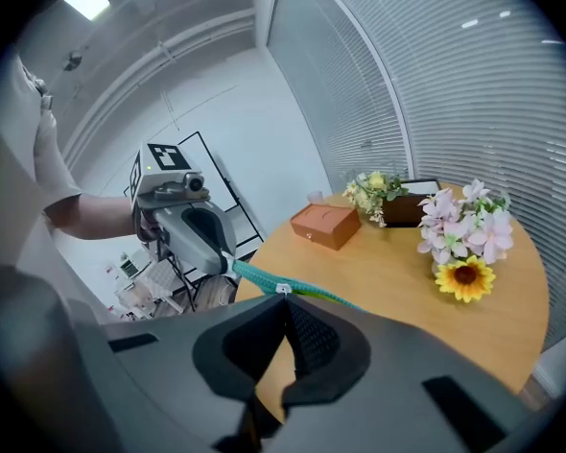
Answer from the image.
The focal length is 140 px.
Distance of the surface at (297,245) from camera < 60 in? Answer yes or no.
Yes.
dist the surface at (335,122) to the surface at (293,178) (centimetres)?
87.2
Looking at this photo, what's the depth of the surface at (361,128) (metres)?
0.820
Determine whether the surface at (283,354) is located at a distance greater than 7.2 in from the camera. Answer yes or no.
Yes.
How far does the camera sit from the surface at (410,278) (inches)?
10.1
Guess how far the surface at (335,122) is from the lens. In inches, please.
40.8
